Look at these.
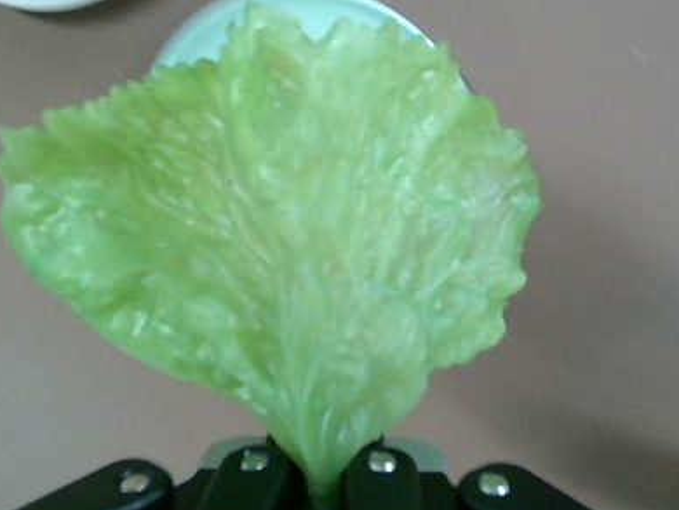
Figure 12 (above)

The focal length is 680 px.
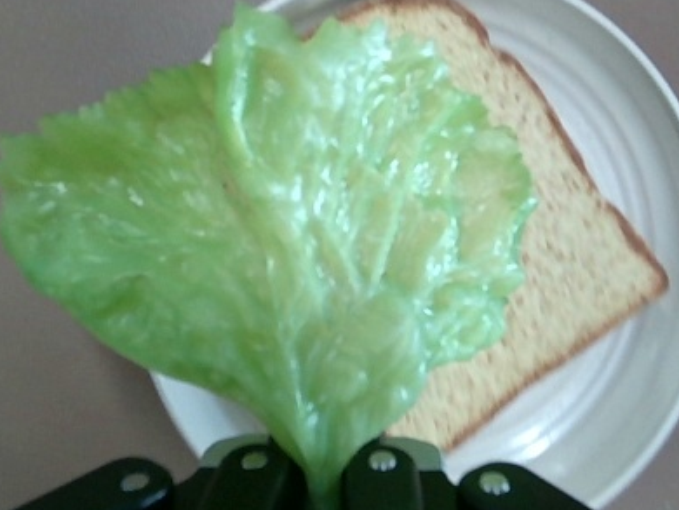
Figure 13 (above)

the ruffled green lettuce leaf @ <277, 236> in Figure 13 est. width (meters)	0.08
